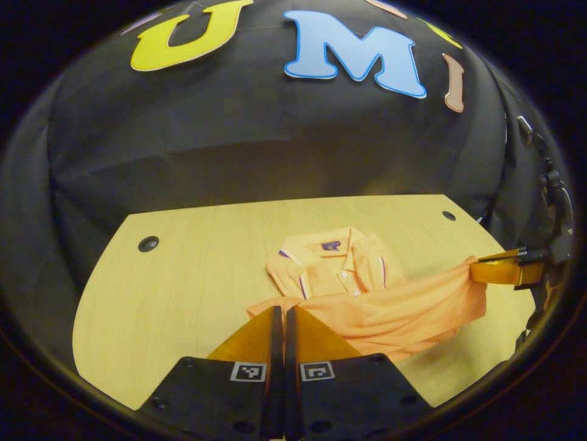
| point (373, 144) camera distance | 0.49 meters |
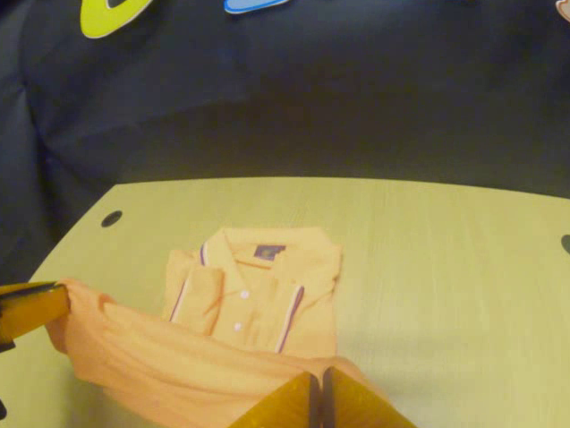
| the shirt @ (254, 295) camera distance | 0.31 meters |
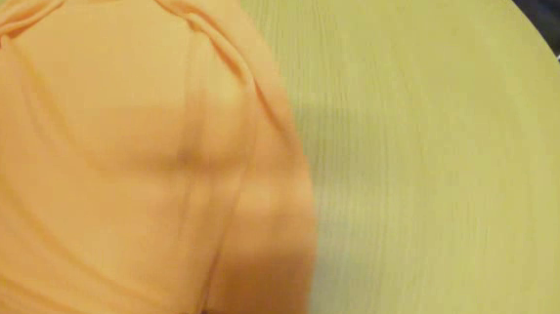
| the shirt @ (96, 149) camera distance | 0.15 meters |
